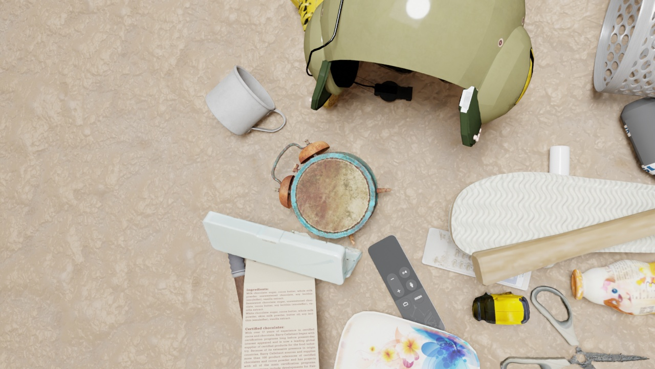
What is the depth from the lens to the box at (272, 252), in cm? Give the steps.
Edge pixels: (202, 224), (354, 268)
Real size across the line of sight ≈ 21.6 cm
Size in pixels = √((354 − 202)² + (268 − 224)²) = 158 px
Focal length ≈ 470 px
Distance from the camera = focal length × real size / size in pixels = 470 × 21.6 / 158 = 64.3 cm
